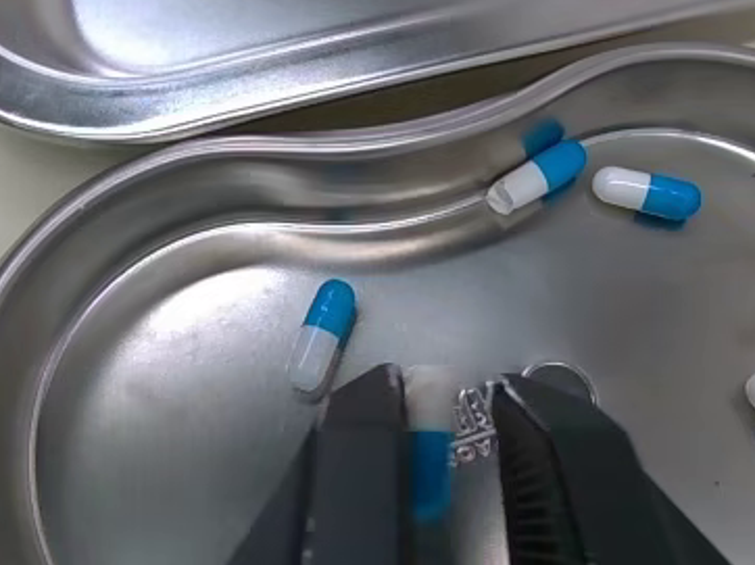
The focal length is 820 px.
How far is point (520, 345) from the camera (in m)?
0.155
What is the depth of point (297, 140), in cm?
14.0
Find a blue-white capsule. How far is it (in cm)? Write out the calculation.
Location: (330, 320)
Endpoints: (300, 388), (345, 283)
Size in pixels = sqrt((345 - 300)**2 + (388 - 283)**2) = 114 px
Real size ~ 2.1 cm
Distance from the camera = focal length * real size / size in pixels = 820 * 2.1 / 114 = 15.1 cm
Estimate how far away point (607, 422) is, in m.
0.082
